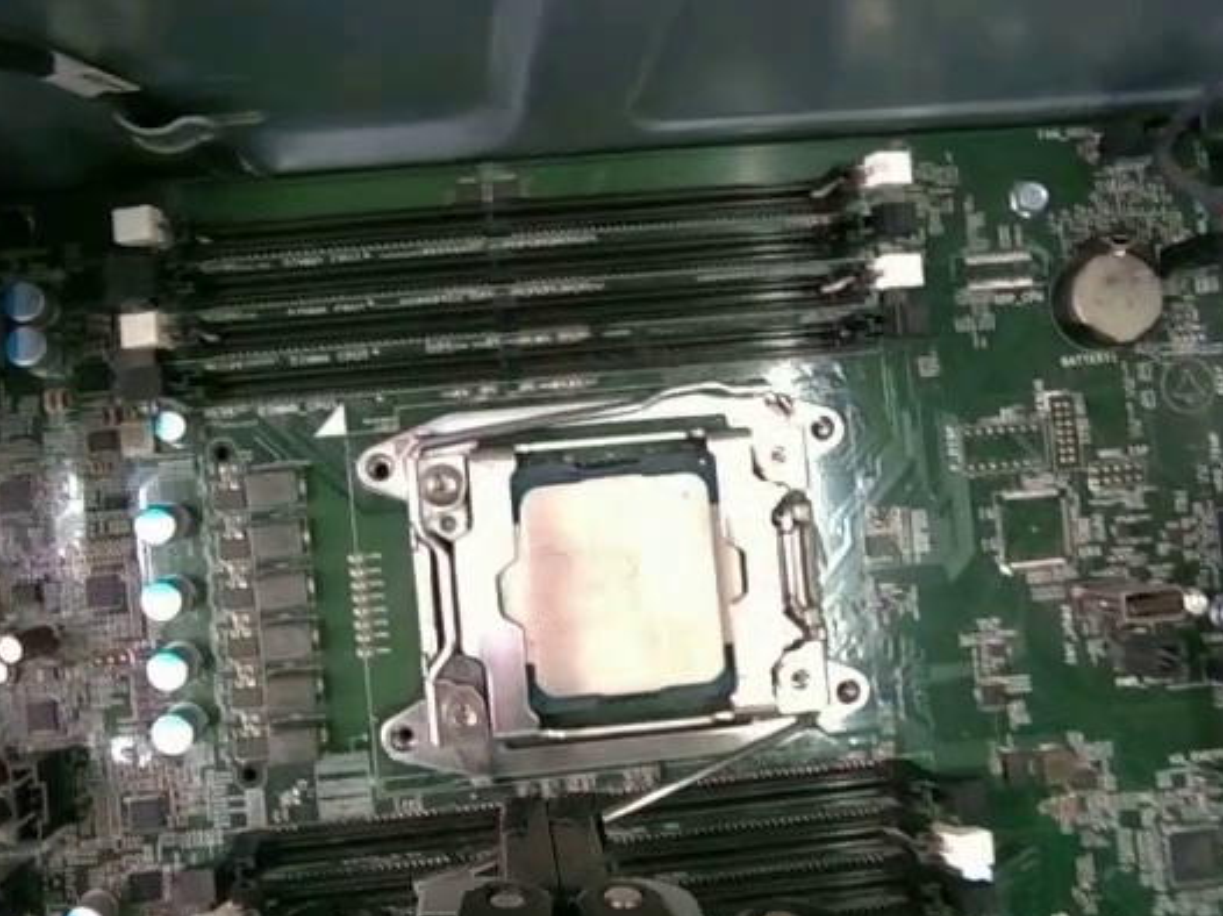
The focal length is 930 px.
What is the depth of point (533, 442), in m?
0.19
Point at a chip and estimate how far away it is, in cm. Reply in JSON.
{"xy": [1198, 856], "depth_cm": 20.0}
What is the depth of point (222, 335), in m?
0.19
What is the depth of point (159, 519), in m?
0.18
